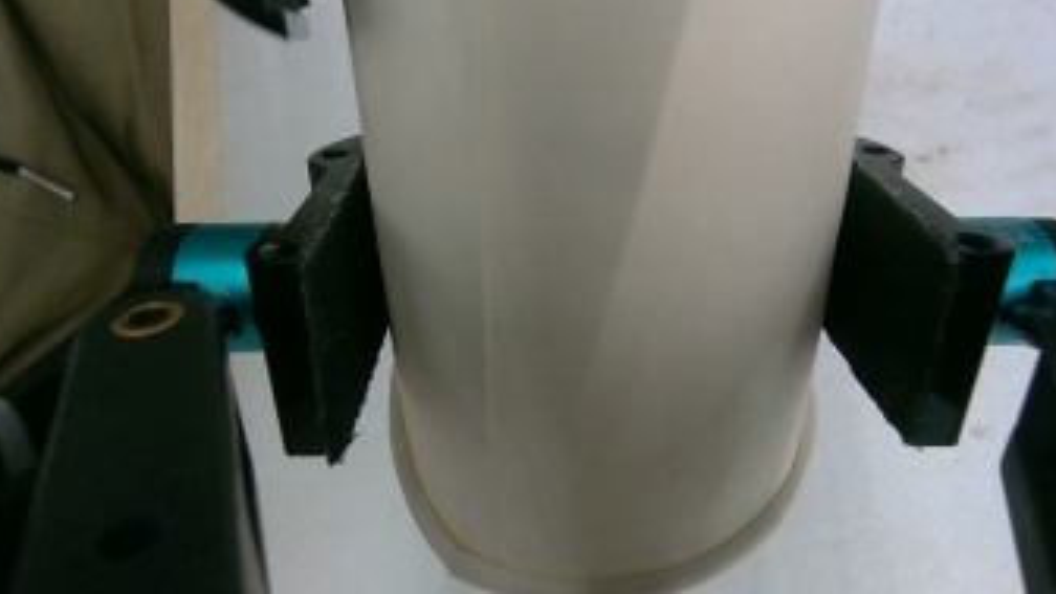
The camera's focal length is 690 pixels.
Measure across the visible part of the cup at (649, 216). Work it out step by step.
Actual span ≈ 5.8 cm
Endpoints: (375, 216), (840, 216)
Span in the image = 840 - 375 = 465 px
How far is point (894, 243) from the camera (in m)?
0.09
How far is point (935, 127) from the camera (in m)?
0.20
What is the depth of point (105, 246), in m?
0.27
